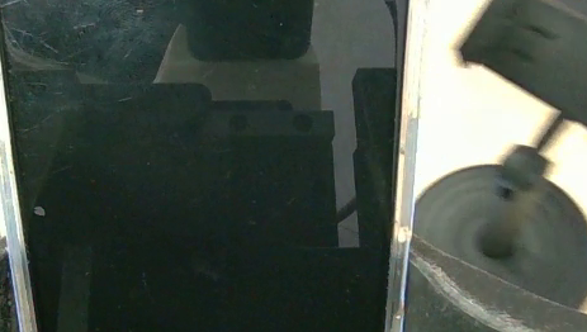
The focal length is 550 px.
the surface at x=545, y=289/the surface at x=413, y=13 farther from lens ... surface at x=545, y=289
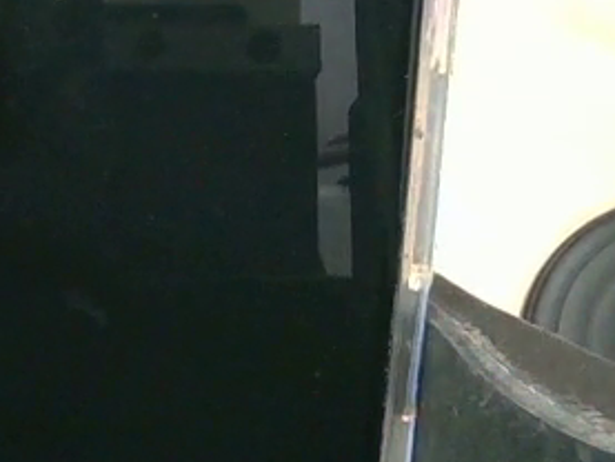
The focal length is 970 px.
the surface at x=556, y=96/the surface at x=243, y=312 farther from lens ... surface at x=556, y=96
